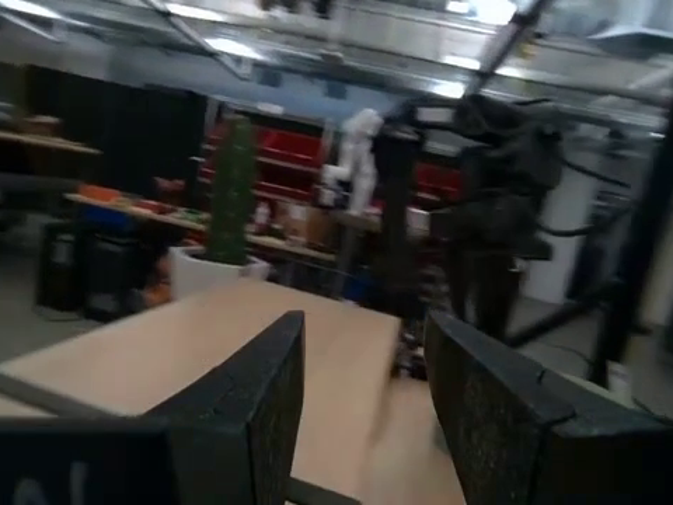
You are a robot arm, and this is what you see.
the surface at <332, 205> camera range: 279.3 centimetres
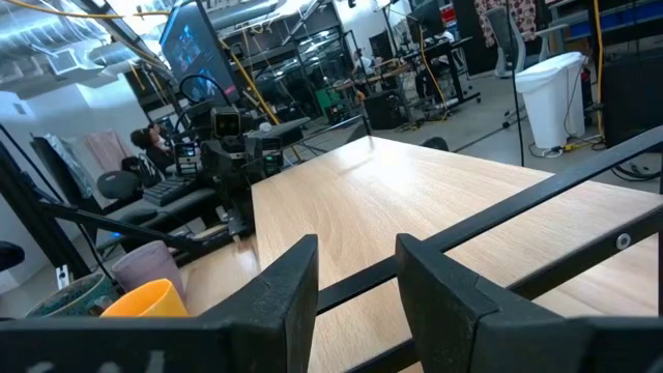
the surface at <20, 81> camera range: 408.7 centimetres
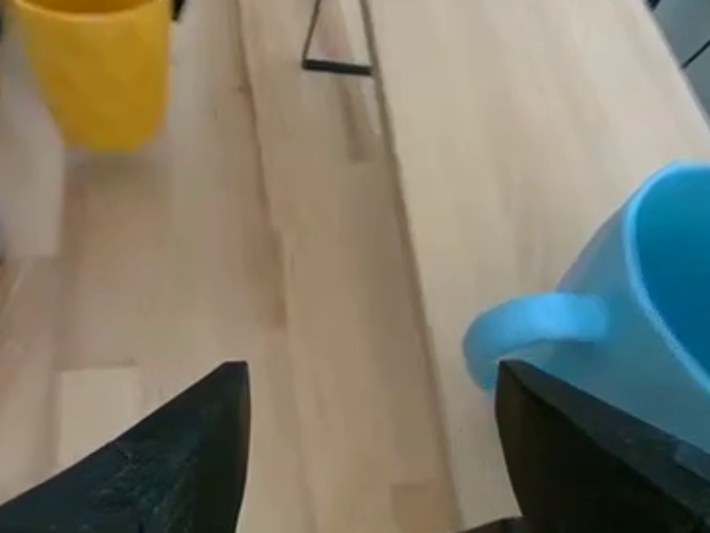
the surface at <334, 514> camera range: 35.0 centimetres
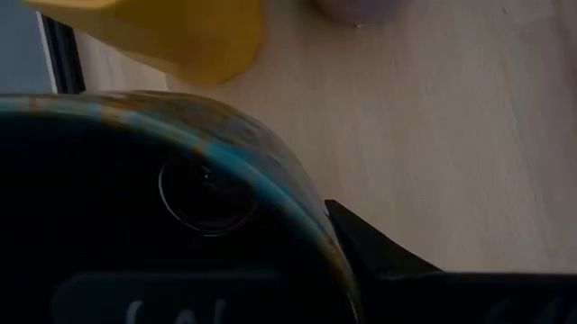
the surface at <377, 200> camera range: 15.4 centimetres
